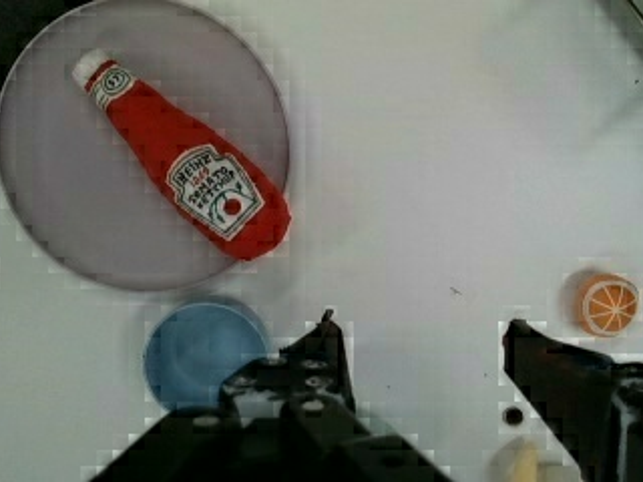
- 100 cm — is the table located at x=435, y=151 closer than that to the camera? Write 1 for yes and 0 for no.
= 1
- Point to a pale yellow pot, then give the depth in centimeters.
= Pale yellow pot not found
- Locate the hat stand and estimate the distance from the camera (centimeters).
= Hat stand not found
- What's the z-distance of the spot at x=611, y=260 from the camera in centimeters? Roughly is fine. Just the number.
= 53
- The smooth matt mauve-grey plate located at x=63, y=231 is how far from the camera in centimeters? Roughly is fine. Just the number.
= 49
